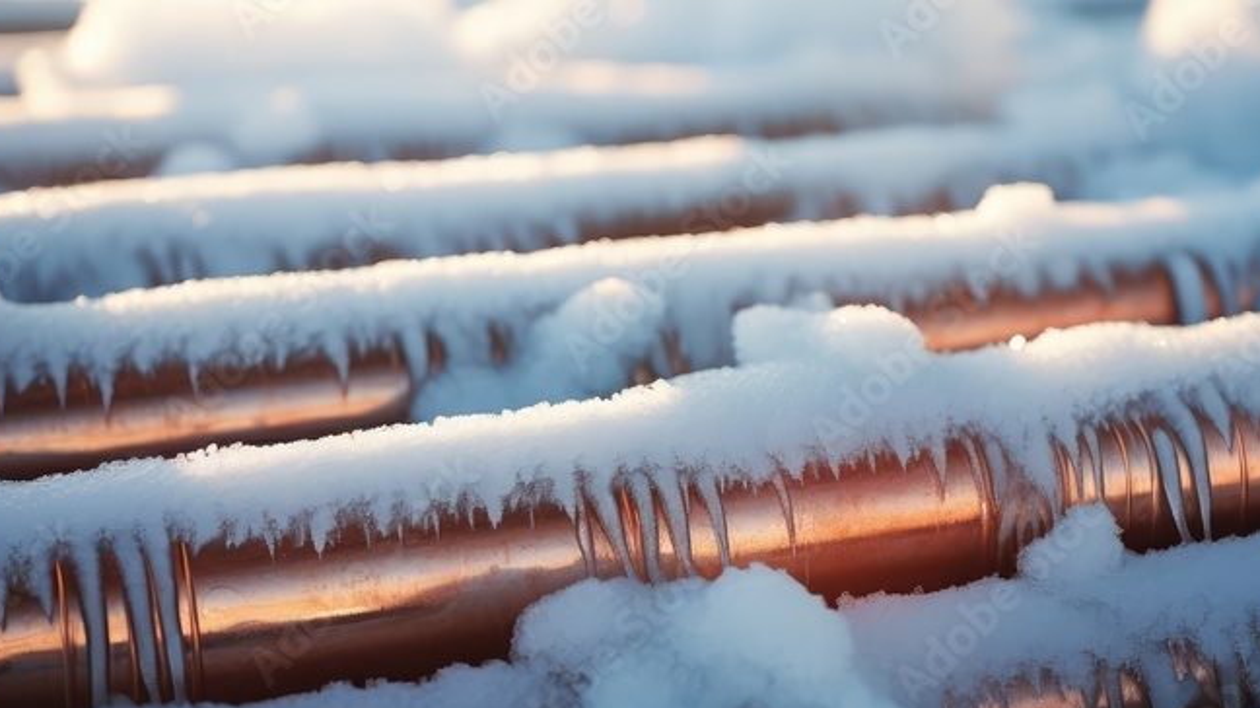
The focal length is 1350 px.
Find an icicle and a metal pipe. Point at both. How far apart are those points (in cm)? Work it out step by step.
Icicle: pixel (168, 603), depth ≈ 19.4 cm
Metal pipe: pixel (794, 533), depth ≈ 21.4 cm
Offset across the image ≈ 9.0 cm
Depth offset = 21.4 - 19.4 = 2.0 cm
Total distance = √(offset across the image² + depth offset²) = √(9.0² + 2.0²) = 9.2 cm
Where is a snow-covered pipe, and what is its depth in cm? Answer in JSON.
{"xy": [483, 203], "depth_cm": 31.4}
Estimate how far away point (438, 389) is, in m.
0.26
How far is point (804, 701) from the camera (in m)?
0.20
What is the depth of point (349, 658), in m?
0.20
